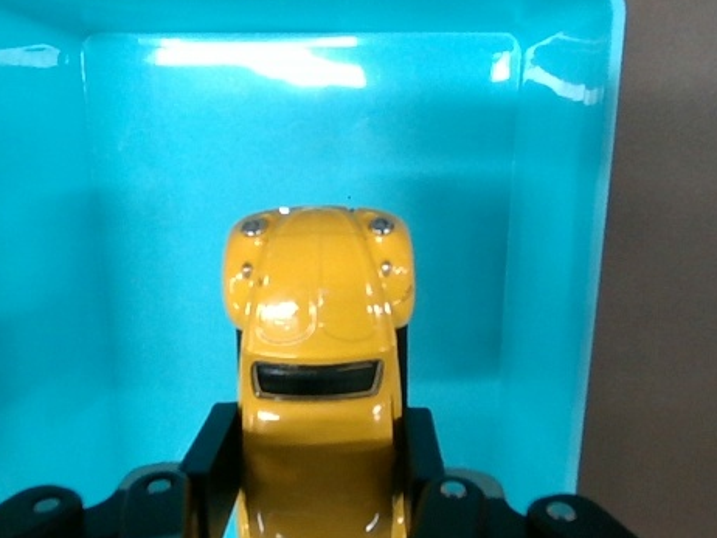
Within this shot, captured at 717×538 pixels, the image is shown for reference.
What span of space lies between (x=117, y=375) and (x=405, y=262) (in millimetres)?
240

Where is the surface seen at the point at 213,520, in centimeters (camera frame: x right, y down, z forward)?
(-3.1, 5.4, 13.3)

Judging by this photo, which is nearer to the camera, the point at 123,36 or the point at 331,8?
the point at 331,8

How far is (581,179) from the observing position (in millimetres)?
233

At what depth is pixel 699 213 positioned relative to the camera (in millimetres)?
309

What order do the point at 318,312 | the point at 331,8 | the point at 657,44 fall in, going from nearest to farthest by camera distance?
the point at 318,312
the point at 331,8
the point at 657,44

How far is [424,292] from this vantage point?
0.322 metres

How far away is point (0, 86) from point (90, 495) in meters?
0.207

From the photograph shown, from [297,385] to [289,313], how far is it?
1.7 cm

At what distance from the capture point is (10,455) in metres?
0.244

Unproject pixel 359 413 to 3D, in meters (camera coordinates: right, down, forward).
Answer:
(0.000, 0.034, 0.145)

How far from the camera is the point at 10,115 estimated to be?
0.784 feet

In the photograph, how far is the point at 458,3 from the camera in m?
0.228

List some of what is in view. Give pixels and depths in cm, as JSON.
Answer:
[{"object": "small yellow beetle-shaped toy car", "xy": [318, 374], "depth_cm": 14.3}]

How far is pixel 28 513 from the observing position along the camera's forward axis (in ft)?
0.357

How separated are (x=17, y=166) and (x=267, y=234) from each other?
152 millimetres

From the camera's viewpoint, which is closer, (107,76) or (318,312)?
(318,312)

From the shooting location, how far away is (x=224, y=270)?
0.156 m
